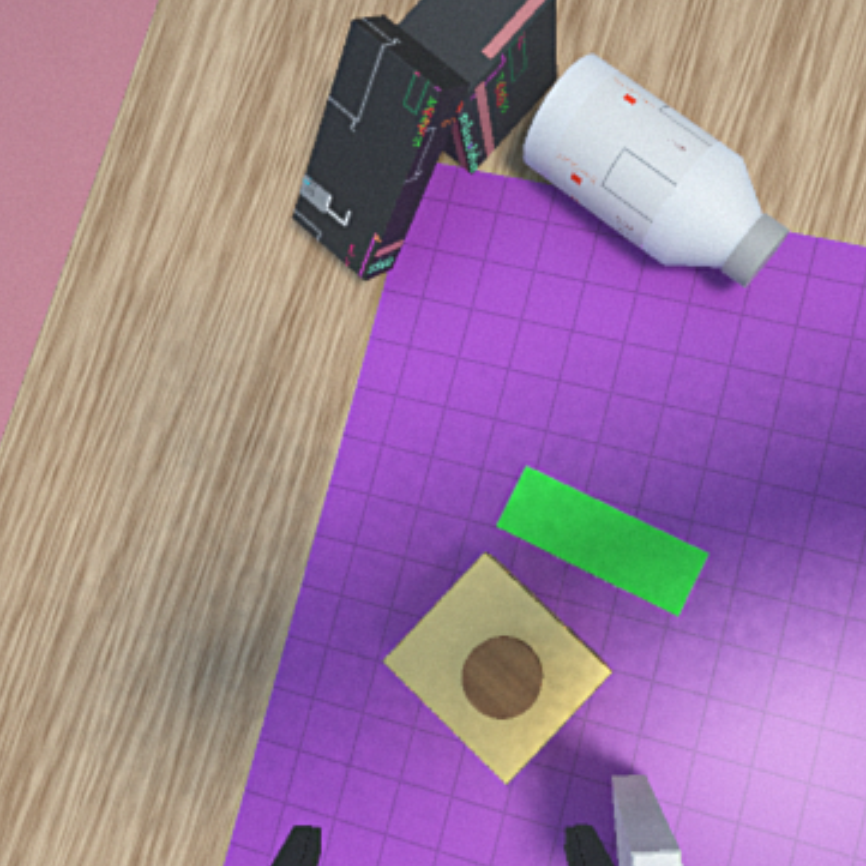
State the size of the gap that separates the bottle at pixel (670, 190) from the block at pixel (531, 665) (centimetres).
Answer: 15.3 cm
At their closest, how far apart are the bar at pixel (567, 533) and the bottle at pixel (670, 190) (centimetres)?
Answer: 11.0 cm
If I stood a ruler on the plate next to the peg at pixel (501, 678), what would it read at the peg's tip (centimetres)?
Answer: 1.6 cm
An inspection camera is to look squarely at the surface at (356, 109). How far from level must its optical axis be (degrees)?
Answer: 44 degrees
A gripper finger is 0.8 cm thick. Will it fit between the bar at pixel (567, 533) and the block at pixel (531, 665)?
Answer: yes
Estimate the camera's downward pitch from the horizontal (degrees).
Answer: 76 degrees
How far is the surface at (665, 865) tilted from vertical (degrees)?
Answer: 89 degrees
